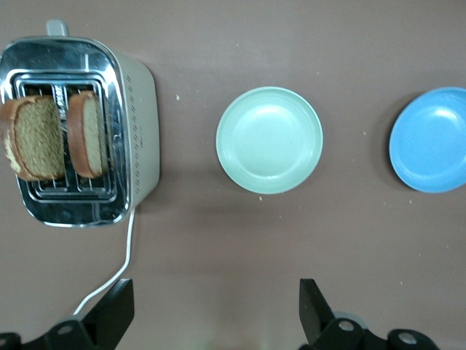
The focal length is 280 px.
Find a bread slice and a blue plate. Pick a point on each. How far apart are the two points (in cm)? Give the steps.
Bread slice: pixel (30, 119), depth ≈ 33.9 cm
Blue plate: pixel (427, 138), depth ≈ 54.3 cm
Gap across the image ≈ 62.3 cm
Depth gap = 54.3 - 33.9 = 20.4 cm
Distance = √(gap across the image² + depth gap²) = √(62.3² + 20.4²) = 65.6 cm
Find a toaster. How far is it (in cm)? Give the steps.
Pixel: (59, 65)
Opposite edges: (73, 37), (89, 226)
Size in pixels = √((89 - 73)² + (226 - 37)²) = 190 px
Physical size ≈ 24.4 cm
Distance = focal length · physical size / size in pixels = 280 · 24.4 / 190 = 36.0 cm
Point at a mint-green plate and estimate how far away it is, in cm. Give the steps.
Pixel: (269, 131)
Opposite edges: (216, 140), (322, 140)
Size in pixels = 322 - 216 = 106 px
Physical size ≈ 19.8 cm
Distance = focal length · physical size / size in pixels = 280 · 19.8 / 106 = 52.3 cm
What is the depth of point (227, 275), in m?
0.618
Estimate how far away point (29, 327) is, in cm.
64.6
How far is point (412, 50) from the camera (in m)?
0.512
